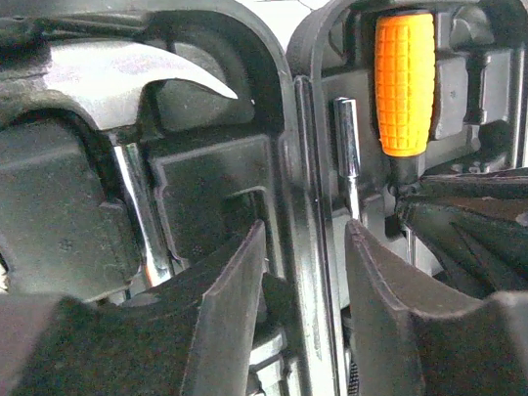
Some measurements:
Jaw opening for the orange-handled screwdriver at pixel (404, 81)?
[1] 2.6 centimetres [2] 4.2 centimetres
[1]
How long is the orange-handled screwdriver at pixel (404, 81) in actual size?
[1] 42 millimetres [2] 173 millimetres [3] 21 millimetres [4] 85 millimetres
[4]
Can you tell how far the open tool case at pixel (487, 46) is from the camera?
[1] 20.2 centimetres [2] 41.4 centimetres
[1]
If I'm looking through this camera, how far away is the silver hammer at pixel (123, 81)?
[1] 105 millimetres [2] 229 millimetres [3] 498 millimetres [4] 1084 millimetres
[1]
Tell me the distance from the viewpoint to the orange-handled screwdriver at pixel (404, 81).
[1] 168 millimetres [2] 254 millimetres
[1]
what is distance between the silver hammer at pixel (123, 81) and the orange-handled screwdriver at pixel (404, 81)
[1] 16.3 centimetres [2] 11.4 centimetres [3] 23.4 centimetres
[2]
